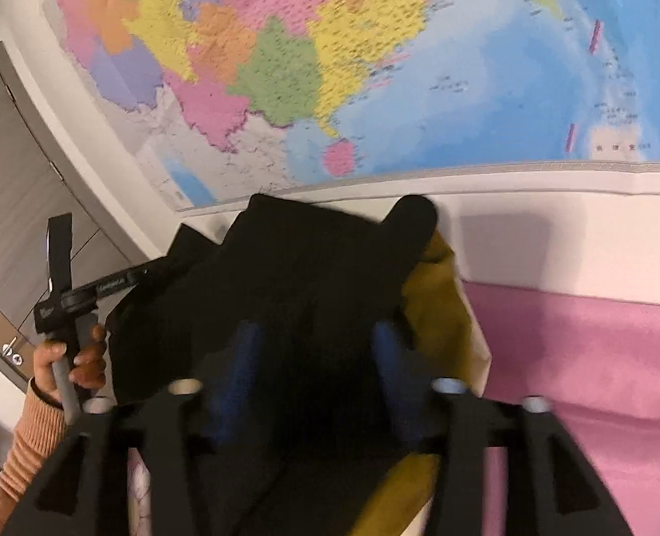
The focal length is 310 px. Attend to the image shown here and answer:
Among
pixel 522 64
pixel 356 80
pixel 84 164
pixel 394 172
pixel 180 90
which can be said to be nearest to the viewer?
pixel 522 64

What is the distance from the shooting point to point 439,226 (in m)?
0.221

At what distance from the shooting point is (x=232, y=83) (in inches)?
8.76

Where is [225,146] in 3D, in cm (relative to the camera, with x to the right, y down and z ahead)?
(-11.3, -13.2, 30.4)

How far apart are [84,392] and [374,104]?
0.390 metres

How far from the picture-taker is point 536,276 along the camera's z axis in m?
0.193

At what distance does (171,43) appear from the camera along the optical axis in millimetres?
212

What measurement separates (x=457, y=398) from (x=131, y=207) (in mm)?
1208

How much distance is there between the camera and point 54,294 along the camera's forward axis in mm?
217

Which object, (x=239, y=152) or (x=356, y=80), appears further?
(x=239, y=152)

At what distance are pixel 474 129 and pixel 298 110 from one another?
0.429 feet

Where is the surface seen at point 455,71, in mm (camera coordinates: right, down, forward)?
(67, -101, 127)

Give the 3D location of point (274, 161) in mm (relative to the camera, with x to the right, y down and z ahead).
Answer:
(-52, -101, 277)

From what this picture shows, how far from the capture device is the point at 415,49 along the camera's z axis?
13.0 centimetres

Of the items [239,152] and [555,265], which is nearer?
[555,265]

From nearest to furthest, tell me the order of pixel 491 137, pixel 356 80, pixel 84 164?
pixel 491 137, pixel 356 80, pixel 84 164

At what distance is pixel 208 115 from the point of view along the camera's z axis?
0.277 meters

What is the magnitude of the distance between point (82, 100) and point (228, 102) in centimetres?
60.2

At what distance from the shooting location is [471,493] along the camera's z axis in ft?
0.142

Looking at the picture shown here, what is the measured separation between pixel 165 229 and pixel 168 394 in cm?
87.8

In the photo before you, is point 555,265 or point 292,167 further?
point 292,167

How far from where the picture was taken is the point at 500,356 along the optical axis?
0.746 feet

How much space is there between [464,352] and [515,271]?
0.269 feet
